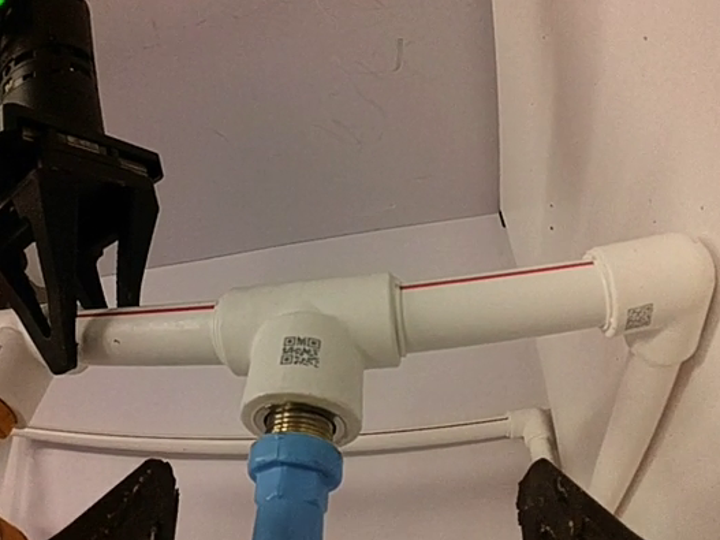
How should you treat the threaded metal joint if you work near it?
Gently, without knocking or bending it.

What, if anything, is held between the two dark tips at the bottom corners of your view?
Nothing, the space between them holds no object.

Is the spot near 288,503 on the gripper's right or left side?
left

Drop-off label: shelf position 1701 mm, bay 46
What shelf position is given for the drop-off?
1701 mm

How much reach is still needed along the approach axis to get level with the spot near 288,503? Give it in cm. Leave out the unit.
0.6

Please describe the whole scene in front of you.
A white pipe with a red stripe runs across the view, with a T-shaped fitting in the middle and an elbow on the right. A blue piece is joined below the T by a brass-coloured threaded part, and a black claw-like device is at the upper left. Pale walls and a thinner white pipe are in the background.

